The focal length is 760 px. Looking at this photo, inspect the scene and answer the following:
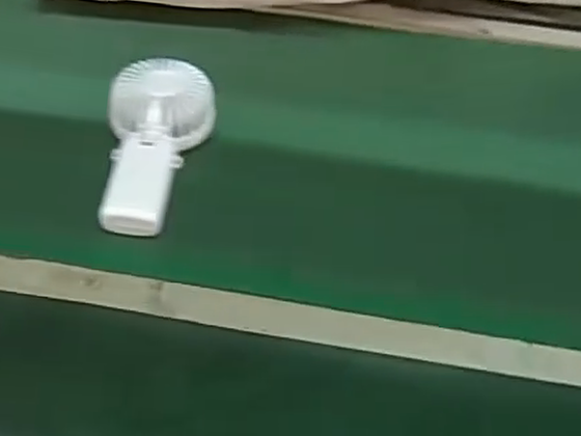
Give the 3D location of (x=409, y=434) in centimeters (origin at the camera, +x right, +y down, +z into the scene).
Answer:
(7.0, 12.9, 48.1)

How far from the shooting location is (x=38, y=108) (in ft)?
2.294

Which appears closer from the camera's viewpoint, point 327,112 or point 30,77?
point 30,77

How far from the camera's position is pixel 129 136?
59.7cm

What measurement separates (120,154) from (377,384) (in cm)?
25.7

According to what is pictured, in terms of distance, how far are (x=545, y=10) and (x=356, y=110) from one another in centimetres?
23.7

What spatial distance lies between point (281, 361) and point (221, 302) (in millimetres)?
58

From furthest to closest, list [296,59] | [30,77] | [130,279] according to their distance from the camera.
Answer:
[296,59] → [30,77] → [130,279]

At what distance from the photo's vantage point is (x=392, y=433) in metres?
0.483

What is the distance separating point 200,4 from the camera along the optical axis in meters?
0.762

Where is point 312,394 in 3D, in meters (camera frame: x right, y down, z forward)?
(0.013, 0.110, 0.494)

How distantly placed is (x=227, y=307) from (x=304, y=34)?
0.430m

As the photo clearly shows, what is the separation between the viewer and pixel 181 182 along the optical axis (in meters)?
0.712

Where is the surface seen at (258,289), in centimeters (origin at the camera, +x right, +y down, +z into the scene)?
(-3.1, 6.7, 73.4)

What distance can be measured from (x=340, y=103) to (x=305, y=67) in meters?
0.073

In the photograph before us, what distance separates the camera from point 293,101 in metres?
0.916

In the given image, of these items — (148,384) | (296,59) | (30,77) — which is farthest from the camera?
(296,59)

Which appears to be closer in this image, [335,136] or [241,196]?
[241,196]

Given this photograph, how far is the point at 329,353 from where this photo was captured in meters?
0.508

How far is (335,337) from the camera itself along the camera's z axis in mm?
514

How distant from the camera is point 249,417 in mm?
480

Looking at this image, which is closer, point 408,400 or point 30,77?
point 408,400

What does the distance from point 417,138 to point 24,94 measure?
0.493m
